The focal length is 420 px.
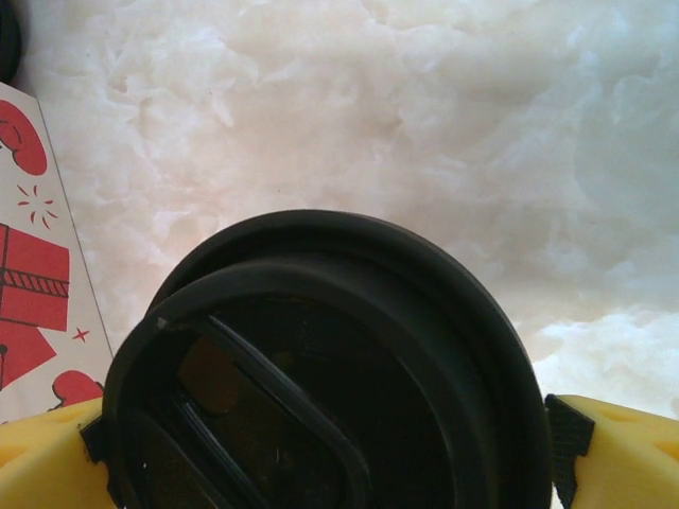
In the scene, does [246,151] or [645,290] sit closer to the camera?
[645,290]

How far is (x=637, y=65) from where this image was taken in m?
0.170

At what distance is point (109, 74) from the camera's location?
0.232 meters

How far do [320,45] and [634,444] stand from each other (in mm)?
200

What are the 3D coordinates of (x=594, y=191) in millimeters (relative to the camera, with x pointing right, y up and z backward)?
(106, 28, -172)

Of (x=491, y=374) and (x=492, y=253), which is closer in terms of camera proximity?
(x=491, y=374)

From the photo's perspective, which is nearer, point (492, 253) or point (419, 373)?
point (419, 373)

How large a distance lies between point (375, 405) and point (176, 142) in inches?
7.57

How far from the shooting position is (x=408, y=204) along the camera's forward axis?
190 millimetres

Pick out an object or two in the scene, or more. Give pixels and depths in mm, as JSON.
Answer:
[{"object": "takeout coffee", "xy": [319, 371], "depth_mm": 78}]

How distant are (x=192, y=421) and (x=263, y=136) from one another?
0.154m

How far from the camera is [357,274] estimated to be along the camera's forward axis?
7.5 cm

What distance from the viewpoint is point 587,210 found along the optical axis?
6.79 inches

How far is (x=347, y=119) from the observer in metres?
0.198

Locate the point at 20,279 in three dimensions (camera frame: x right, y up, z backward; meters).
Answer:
(-0.148, -0.009, -0.191)

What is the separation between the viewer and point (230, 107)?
213 millimetres

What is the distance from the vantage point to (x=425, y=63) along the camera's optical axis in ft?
0.625
